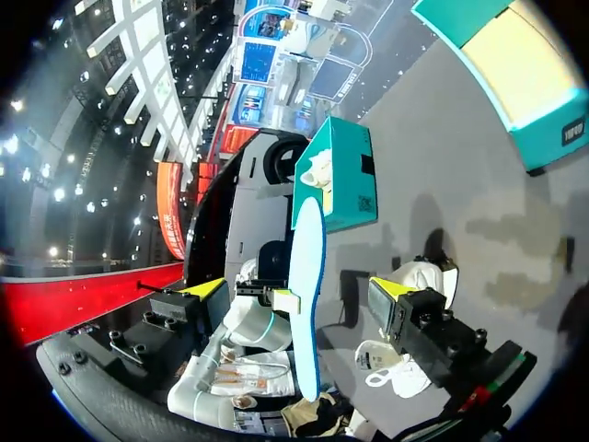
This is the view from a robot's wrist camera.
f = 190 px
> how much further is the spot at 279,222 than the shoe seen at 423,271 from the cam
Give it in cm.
257
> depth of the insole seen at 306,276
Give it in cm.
21
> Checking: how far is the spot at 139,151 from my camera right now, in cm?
430
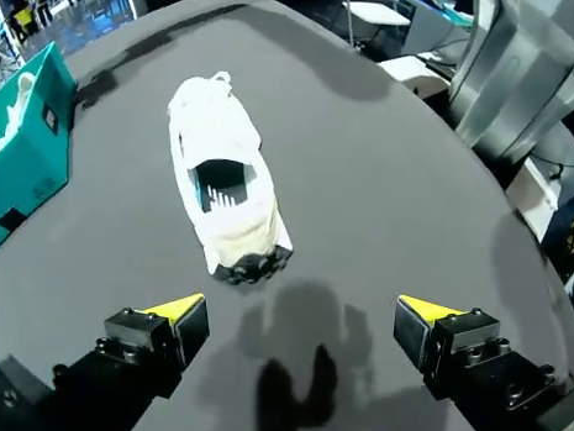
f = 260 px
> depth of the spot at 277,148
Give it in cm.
34
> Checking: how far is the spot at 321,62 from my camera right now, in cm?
43
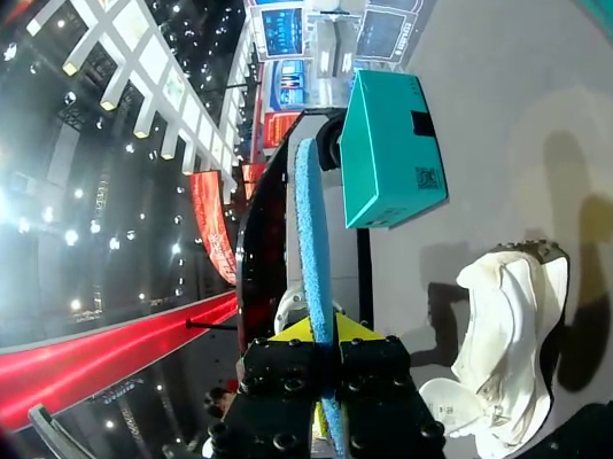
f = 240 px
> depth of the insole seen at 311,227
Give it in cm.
9
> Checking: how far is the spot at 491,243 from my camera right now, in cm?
27
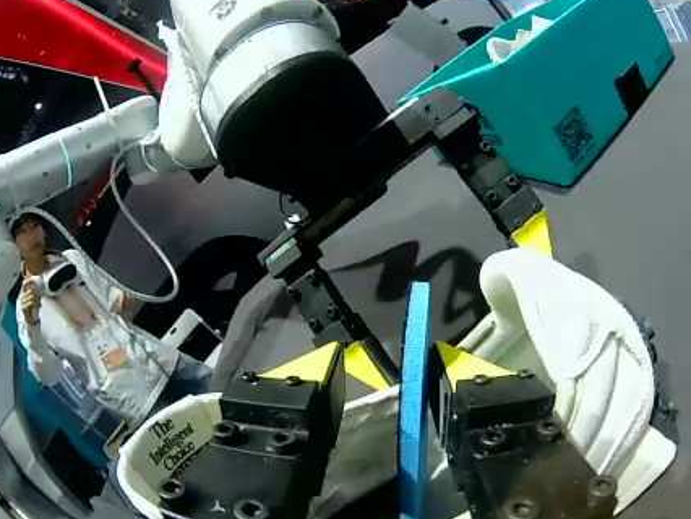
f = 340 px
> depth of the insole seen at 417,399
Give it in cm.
10
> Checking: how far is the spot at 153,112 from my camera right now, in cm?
53
